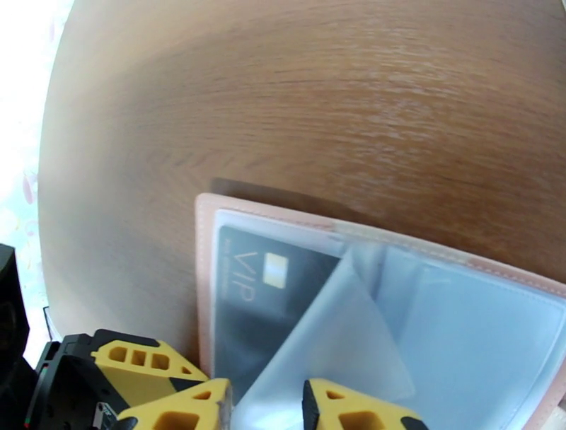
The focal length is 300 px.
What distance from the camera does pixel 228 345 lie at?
129 millimetres

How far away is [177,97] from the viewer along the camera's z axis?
133mm

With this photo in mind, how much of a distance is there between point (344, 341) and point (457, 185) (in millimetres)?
61

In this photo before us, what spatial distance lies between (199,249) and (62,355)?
9.2 centimetres

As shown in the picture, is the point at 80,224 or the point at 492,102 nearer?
the point at 492,102

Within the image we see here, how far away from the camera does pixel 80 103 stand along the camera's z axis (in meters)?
0.218

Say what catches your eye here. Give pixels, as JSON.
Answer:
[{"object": "raised clear leaf", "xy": [332, 339]}]

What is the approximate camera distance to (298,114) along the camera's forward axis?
0.099m

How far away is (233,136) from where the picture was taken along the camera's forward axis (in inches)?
4.58

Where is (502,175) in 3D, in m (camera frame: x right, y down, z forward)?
(0.065, -0.017, 0.065)

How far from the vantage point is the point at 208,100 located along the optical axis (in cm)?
12.2

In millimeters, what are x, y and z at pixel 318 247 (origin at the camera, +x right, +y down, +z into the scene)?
(13, 4, 97)

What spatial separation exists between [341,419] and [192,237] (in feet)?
0.341

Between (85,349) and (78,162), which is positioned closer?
(85,349)

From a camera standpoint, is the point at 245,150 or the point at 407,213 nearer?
the point at 407,213

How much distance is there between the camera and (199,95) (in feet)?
0.408

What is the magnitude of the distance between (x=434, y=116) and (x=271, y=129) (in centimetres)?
5.9

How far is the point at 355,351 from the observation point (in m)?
0.092
